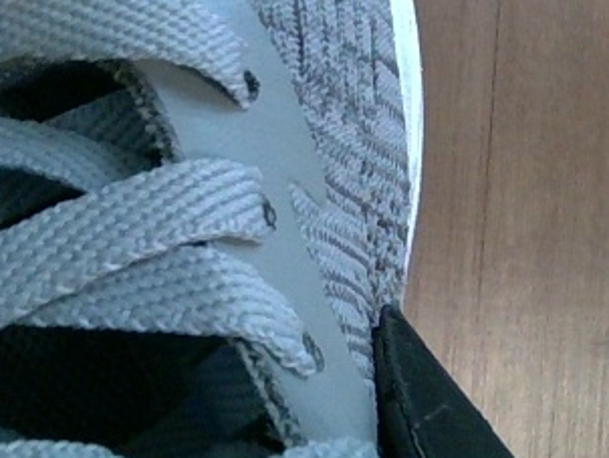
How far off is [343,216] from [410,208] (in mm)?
20

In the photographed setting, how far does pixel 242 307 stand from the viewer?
0.066 meters

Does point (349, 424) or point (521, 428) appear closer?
point (349, 424)

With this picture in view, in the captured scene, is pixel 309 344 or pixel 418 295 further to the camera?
pixel 418 295

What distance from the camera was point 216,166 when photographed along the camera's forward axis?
0.070 m

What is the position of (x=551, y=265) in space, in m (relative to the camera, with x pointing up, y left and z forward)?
(-0.011, -0.078, 0.255)

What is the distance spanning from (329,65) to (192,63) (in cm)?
2.3

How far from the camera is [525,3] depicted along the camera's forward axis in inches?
9.92

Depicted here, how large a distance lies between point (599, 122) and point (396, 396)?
21.1 centimetres

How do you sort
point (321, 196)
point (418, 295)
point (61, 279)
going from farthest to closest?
point (418, 295), point (321, 196), point (61, 279)

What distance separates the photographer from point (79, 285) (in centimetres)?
6.3

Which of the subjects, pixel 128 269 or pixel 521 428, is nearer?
pixel 128 269

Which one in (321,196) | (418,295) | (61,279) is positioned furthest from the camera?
(418,295)

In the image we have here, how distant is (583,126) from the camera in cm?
25.9

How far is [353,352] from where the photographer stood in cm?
7.7

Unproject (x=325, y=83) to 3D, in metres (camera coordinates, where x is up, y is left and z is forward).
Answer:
(0.016, -0.002, 0.089)

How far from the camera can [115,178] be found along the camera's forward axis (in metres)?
0.070

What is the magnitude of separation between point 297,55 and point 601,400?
21.2cm

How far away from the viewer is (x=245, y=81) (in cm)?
7.8

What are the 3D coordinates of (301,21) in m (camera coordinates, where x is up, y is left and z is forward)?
(0.023, 0.000, 0.088)

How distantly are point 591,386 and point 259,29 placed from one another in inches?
8.40

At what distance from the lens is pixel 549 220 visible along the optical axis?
0.255m

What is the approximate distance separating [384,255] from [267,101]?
0.081 feet
